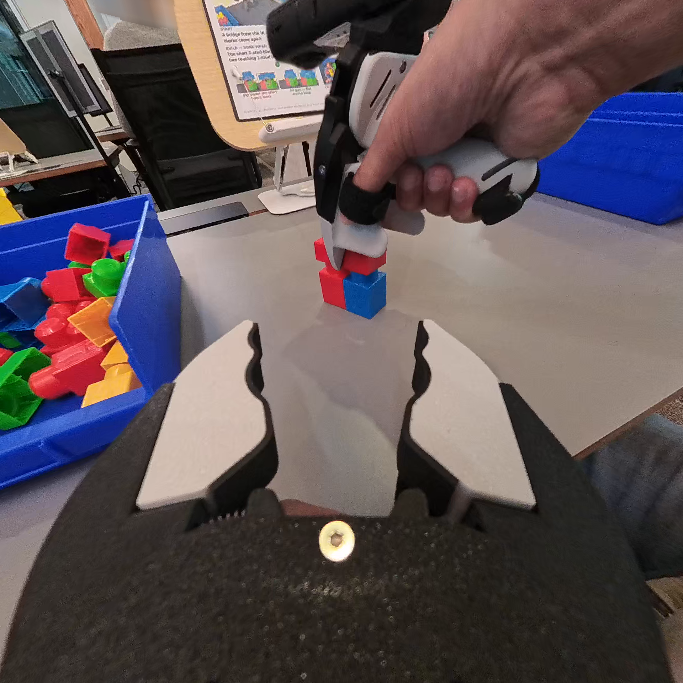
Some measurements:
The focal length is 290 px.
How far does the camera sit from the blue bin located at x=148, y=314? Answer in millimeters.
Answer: The blue bin located at x=148, y=314 sits about 214 mm away.
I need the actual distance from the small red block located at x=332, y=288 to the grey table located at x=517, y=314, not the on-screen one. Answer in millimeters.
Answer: The distance is about 181 mm.
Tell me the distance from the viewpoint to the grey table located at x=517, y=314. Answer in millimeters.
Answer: Somewhere near 272 mm.
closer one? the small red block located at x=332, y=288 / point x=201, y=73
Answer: The small red block located at x=332, y=288.
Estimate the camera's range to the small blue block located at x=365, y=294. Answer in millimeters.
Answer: Estimated at 272 mm.
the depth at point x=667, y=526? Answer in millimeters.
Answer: Around 269 mm.
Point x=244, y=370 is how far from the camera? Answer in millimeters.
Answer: About 93 mm from the camera.
